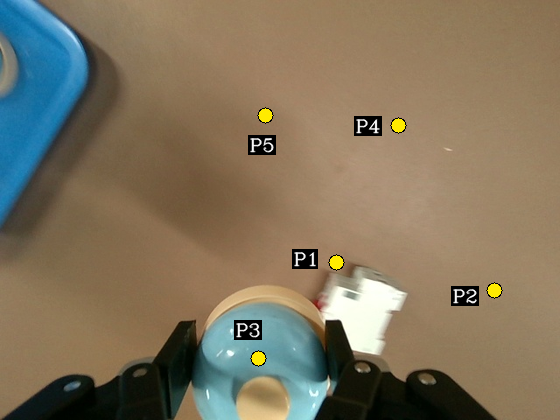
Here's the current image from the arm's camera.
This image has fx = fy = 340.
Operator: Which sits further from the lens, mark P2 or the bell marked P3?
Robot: mark P2
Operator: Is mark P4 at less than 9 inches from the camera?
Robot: No
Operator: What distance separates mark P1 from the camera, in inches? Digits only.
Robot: 14.1
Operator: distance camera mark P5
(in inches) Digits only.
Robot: 12.9
